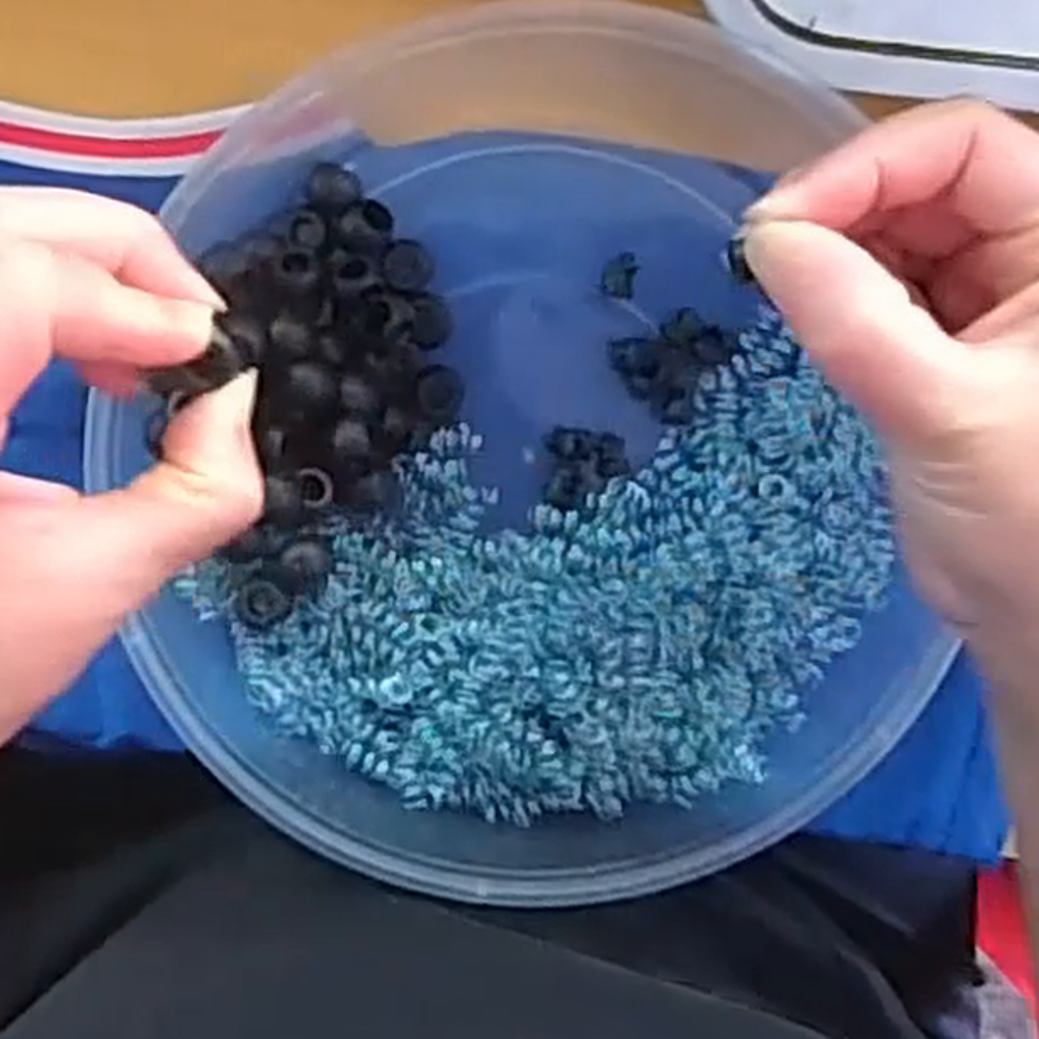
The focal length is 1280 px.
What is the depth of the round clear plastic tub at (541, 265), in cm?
34.7
